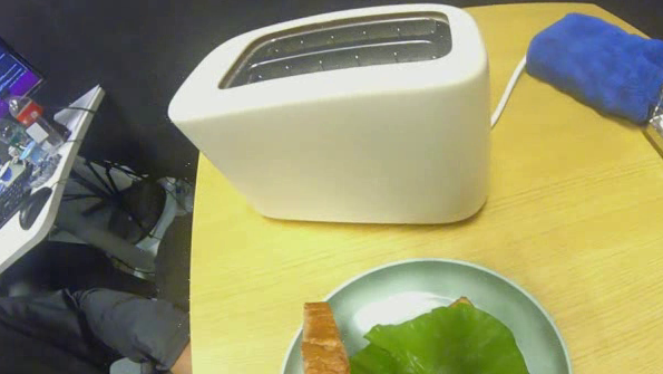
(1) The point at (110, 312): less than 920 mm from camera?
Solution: yes
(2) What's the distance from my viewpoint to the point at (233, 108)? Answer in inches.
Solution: It's roughly 8.8 in from the lens.
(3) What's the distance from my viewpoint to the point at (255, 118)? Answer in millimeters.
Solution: It's roughly 227 mm from the lens.
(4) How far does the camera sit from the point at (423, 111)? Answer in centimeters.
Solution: The depth is 19.6 cm.
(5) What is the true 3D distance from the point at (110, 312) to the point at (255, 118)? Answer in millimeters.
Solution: Approximately 367 mm.
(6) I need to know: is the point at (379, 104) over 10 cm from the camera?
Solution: yes
